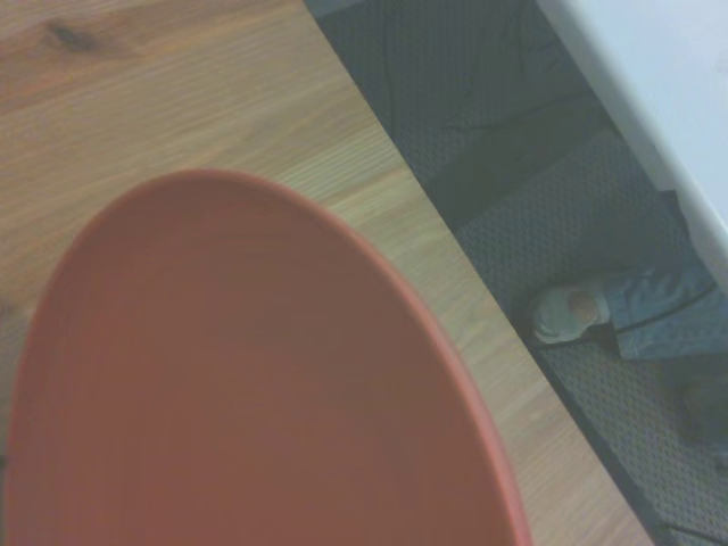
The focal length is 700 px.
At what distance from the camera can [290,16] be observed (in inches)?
14.32

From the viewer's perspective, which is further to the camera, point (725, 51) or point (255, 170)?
point (725, 51)

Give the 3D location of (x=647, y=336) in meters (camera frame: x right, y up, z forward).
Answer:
(0.488, -0.102, 1.205)

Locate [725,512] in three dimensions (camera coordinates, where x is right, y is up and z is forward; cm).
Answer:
(67.2, -43.8, 130.5)

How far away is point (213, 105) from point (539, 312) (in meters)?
0.967

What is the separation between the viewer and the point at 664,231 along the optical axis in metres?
1.414

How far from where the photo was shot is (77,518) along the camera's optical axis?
0.779ft

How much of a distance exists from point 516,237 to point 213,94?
1.017 meters

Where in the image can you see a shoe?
(569,313)

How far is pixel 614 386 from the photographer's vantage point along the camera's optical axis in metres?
1.294

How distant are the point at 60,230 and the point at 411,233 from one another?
0.528ft

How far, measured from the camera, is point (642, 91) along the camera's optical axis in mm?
406

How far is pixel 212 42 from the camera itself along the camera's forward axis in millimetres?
344

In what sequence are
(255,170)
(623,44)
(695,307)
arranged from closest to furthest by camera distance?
(255,170), (623,44), (695,307)

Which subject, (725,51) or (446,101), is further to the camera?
(446,101)

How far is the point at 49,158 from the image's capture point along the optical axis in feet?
0.987

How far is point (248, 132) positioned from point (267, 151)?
13 millimetres

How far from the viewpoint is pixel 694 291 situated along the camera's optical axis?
3.840ft
